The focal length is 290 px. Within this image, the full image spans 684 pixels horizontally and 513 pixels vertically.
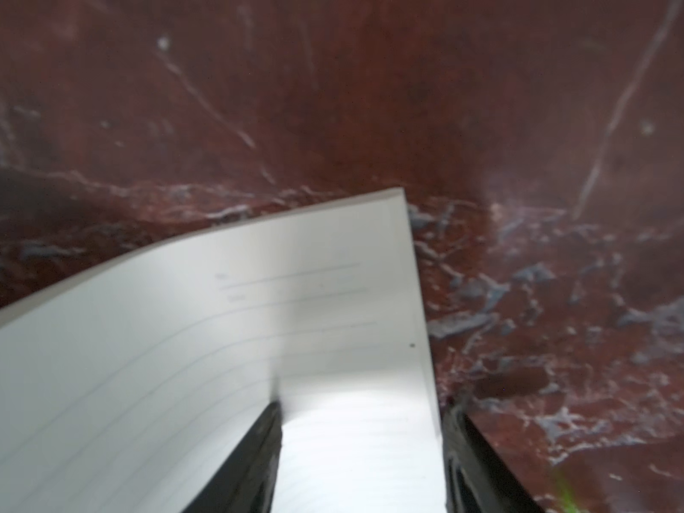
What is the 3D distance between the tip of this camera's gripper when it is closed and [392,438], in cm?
1.8

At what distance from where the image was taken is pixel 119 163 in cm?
6.4

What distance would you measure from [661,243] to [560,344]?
3.2 cm

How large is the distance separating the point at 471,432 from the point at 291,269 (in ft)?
0.21

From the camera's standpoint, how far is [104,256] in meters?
0.08

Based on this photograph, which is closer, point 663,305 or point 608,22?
point 608,22

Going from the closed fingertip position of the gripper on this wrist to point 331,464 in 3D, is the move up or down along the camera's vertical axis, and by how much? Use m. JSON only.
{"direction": "down", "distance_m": 0.028}

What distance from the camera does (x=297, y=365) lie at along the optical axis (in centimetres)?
9.0

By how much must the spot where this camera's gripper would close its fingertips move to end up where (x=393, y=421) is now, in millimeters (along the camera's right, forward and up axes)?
(11, 3, -4)

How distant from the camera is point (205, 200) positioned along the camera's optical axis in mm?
66

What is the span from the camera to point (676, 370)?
0.07 m

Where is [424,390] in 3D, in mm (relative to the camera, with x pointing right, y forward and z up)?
(26, 89, -39)

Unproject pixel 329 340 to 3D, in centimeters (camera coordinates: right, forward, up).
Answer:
(-0.3, 8.3, -2.3)

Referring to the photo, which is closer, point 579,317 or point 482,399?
point 579,317

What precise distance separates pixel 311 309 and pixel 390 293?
2.2 centimetres

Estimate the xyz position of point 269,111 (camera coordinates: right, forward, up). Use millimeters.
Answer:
(-13, 54, 25)

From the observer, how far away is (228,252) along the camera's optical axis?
72 millimetres

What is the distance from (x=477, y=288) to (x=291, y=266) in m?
0.05

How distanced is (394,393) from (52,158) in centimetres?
10.3

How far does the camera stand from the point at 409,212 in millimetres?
61

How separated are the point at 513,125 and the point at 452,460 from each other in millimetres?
85

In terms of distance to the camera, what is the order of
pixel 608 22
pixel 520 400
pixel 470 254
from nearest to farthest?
pixel 608 22
pixel 470 254
pixel 520 400

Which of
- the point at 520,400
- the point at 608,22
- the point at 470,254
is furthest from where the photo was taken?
the point at 520,400

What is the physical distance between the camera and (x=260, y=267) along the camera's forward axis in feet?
0.24

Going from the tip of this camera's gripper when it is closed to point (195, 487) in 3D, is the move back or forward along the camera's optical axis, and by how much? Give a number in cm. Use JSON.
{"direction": "forward", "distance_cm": 2.4}

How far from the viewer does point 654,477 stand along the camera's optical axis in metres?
0.10
